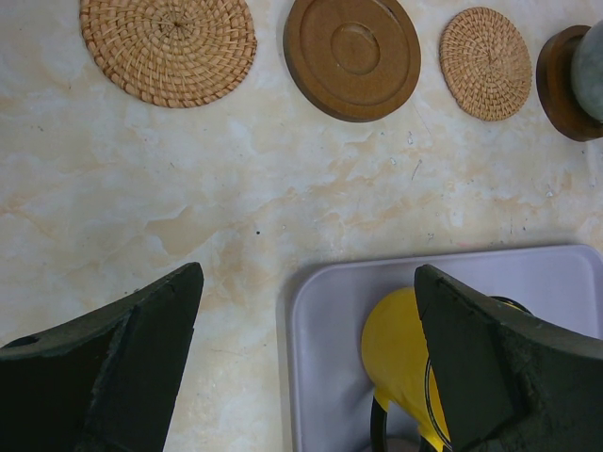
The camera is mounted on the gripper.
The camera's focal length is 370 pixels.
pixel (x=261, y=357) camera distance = 9.8 in
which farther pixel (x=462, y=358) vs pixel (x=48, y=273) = pixel (x=48, y=273)
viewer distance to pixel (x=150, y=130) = 9.2 in
